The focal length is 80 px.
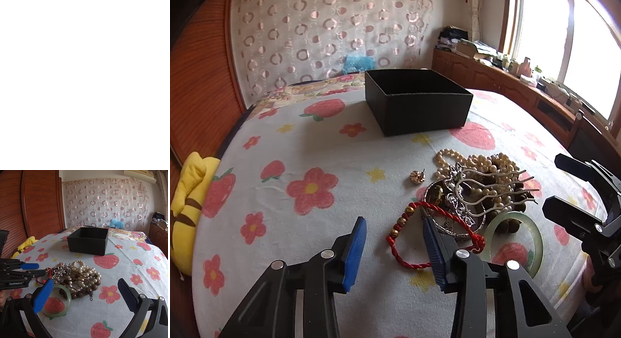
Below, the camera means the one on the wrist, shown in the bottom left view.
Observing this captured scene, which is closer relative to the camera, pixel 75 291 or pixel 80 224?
pixel 75 291

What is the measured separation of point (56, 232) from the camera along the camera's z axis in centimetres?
130.5

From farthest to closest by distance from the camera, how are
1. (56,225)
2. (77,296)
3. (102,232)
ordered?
(56,225)
(102,232)
(77,296)

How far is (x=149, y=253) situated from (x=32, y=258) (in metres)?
0.476

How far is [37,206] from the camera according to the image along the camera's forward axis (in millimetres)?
769

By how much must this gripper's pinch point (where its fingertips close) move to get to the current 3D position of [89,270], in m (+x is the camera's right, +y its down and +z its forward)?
(0.007, -0.008, 0.036)

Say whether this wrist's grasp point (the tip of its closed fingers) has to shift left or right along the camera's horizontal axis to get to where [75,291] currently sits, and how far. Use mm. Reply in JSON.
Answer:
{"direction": "left", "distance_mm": 22}

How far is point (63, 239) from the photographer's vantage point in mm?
401

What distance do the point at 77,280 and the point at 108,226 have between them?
211.5cm

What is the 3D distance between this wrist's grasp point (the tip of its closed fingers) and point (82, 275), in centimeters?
2.6

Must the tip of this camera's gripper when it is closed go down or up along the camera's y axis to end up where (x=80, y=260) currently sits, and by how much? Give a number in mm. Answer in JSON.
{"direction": "up", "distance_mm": 21}

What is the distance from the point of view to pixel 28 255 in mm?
296

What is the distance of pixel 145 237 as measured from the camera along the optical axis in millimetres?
991

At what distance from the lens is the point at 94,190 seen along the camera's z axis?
1.570m

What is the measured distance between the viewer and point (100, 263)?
225 millimetres

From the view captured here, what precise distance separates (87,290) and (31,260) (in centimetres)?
25.0

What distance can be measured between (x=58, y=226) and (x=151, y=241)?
2151 mm

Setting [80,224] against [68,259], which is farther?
[80,224]

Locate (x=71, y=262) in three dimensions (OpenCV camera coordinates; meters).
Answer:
(-0.038, 0.025, 0.237)

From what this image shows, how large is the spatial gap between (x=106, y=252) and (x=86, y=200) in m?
2.081

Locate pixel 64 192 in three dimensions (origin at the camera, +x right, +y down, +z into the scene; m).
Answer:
(-0.590, -1.825, 1.785)

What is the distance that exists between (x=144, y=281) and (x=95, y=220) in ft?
6.997

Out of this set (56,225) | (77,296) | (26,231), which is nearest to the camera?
(77,296)

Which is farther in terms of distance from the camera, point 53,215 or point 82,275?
point 53,215

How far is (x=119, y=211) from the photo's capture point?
1.684 m

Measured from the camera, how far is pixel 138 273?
0.573 ft

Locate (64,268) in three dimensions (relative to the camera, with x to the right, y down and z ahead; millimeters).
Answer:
(-49, 35, 192)
